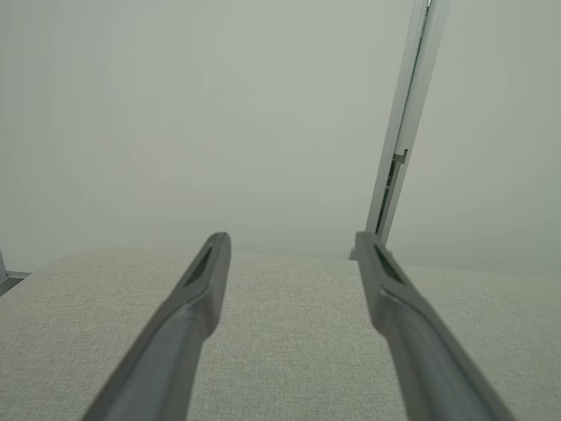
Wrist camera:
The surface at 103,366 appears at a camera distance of 27.1 centimeters.
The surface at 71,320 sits 32.1 centimeters from the camera.
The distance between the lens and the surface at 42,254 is 83.3 centimeters.
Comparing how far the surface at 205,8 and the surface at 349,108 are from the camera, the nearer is the surface at 205,8.
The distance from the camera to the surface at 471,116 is 69.4 centimeters.
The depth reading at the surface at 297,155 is 73.3 centimeters.
